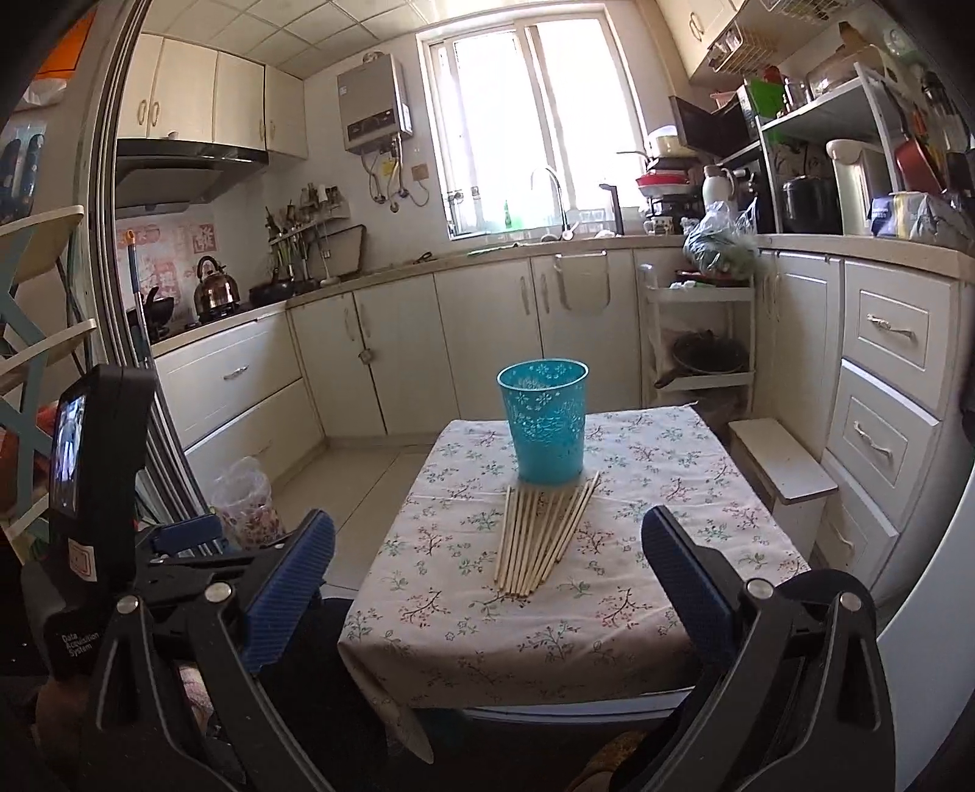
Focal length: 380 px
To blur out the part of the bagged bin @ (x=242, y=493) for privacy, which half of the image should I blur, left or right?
left
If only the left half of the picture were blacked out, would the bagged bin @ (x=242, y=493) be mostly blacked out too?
yes
